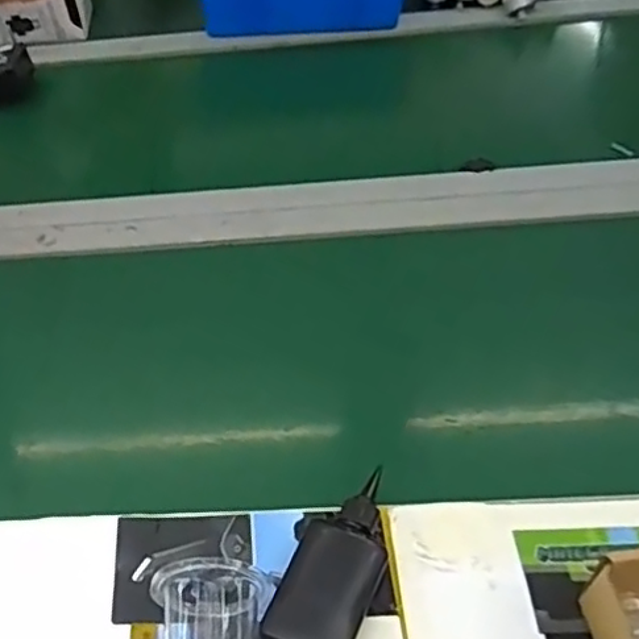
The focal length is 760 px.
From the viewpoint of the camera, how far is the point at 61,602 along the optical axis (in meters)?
0.47

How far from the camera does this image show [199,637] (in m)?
0.42

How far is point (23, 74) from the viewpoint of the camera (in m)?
0.95

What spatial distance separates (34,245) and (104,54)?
0.40 m

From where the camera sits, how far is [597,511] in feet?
1.78

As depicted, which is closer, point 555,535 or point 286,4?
point 555,535

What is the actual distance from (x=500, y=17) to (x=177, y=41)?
0.41m

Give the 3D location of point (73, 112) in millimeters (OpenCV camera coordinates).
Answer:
(-337, -279, 1032)

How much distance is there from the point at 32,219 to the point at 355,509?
47.2cm

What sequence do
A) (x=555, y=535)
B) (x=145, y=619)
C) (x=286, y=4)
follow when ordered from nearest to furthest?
(x=145, y=619)
(x=555, y=535)
(x=286, y=4)

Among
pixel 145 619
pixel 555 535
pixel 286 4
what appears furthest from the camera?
pixel 286 4

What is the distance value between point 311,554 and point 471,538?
110 millimetres

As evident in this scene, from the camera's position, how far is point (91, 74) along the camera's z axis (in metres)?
1.02

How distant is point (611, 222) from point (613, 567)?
16.14 inches

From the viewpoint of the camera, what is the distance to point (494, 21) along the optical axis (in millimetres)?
1062

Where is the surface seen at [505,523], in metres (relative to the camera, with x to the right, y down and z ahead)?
(0.123, 0.140, 0.532)

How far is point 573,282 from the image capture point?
0.81m

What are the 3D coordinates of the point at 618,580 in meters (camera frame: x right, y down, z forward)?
(0.170, 0.152, 0.460)

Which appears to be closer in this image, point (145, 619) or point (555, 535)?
point (145, 619)

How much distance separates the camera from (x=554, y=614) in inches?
19.25

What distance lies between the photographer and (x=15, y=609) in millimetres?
465

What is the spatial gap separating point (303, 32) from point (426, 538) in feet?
2.38
